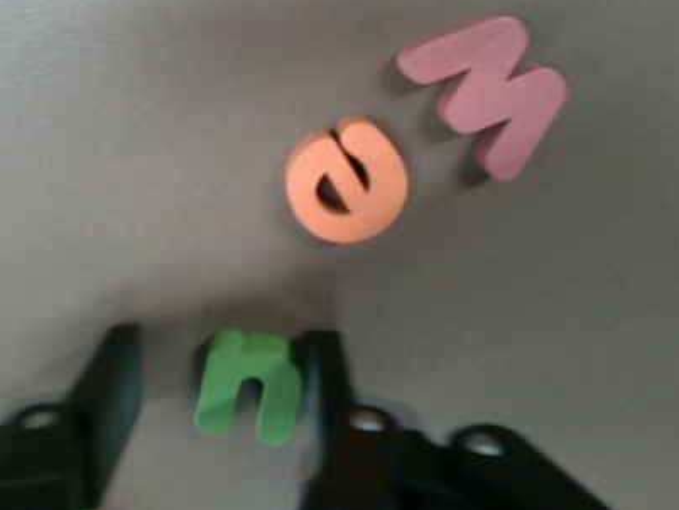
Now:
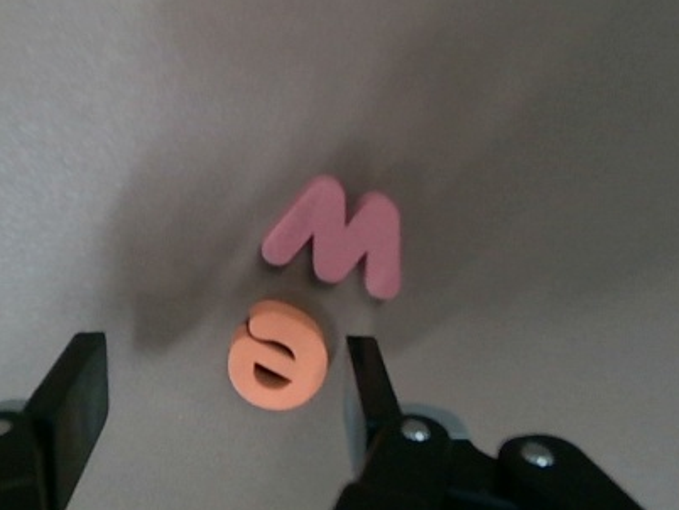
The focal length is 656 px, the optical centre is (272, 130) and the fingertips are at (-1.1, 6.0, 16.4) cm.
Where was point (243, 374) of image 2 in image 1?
[306, 182]
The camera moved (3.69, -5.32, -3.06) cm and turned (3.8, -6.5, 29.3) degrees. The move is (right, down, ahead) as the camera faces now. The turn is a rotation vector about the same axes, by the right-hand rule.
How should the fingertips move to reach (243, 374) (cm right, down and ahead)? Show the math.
Same point in image 1: (306, 182)
Lens distortion: small
With the camera's turn undone = (306, 182) rotated by (-3.8, 6.5, -29.3) degrees = (411, 183)
Shift in y = 183 − 374 = -191 px
Pixels from centre = 183 − 130 = 53 px
Depth = (focal length × move down − pixels from centre × move ahead) / shift = (656 × (-5.32) − 53 × (-3.06)) / (-191) = (-3489.92 − (-162.18)) / (-191) = -3327.74 / (-191) = 17.4 cm
Right of the camera = (x − centre x) × depth / focal length = (243 − 272) × 17.4 / 656 = -0.8 cm
Down from the camera = (y − centre y) × depth / focal length = (374 − 130) × 17.4 / 656 = 6.5 cm
Offset = (right, down, depth) − fingertips = (-0.8, 6.5, 17.4) − (-1.1, 6.0, 16.4) = (0.3, 0.5, 1.0) cm
Between the fingers? maybe
